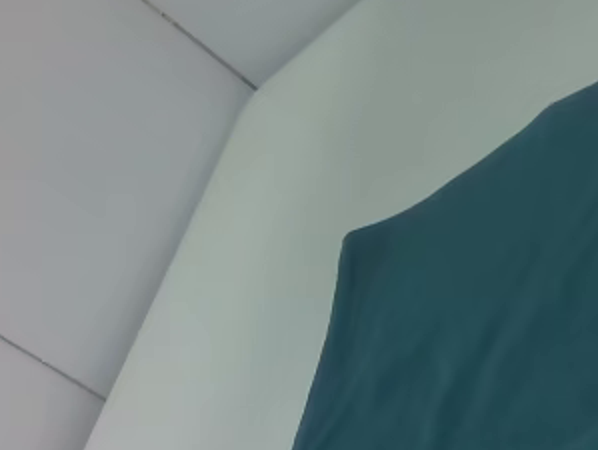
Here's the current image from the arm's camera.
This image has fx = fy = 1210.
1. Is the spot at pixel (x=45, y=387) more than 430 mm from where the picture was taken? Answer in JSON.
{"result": true}
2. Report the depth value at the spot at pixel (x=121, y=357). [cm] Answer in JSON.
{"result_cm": 109.5}
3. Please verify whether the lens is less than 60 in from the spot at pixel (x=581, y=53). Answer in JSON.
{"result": true}
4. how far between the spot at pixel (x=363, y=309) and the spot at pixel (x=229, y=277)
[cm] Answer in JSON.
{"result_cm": 27.9}
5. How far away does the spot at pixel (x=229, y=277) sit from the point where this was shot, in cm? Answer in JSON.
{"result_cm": 97.5}
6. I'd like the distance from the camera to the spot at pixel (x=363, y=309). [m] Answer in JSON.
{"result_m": 0.712}
